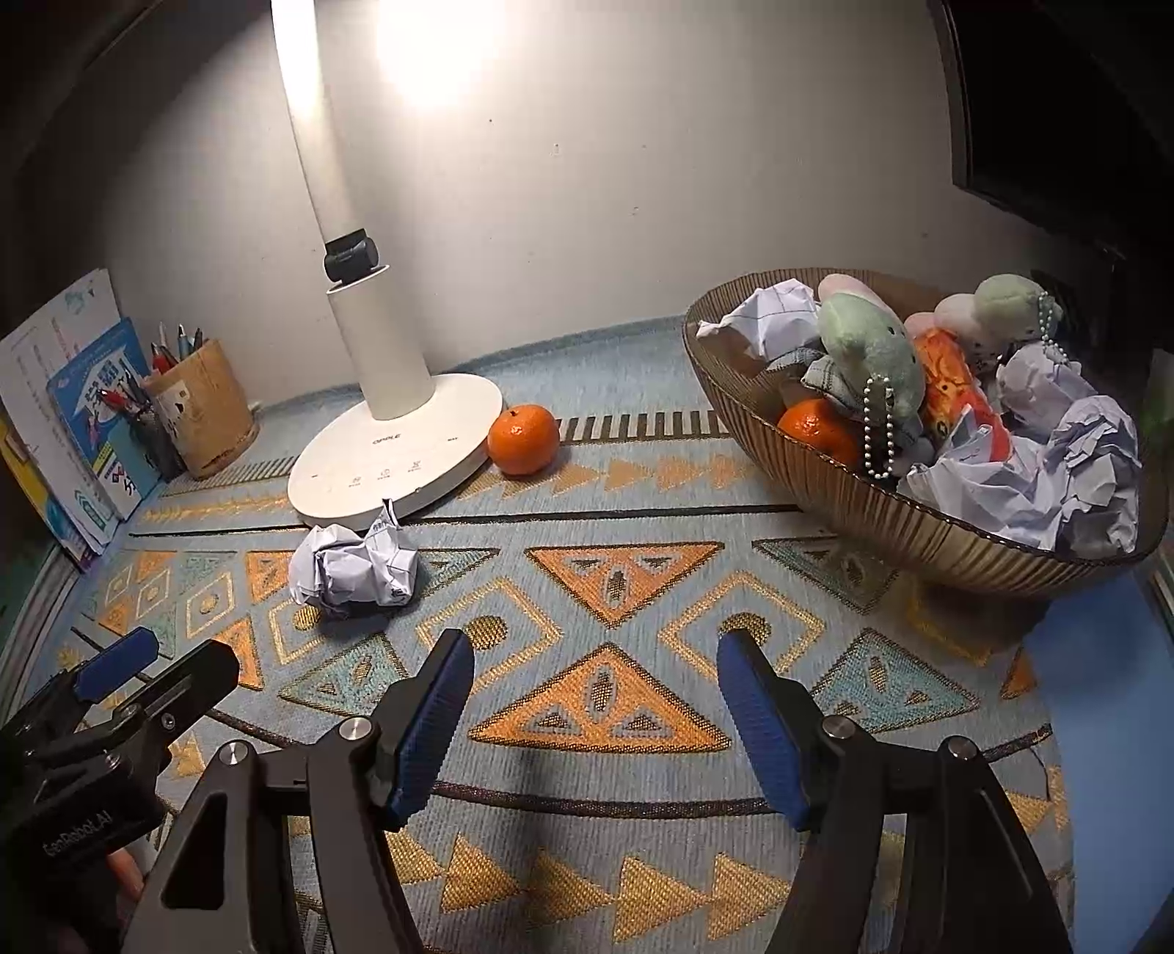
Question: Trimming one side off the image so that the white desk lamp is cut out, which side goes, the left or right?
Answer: left

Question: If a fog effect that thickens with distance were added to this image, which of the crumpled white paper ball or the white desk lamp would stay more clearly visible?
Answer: the crumpled white paper ball

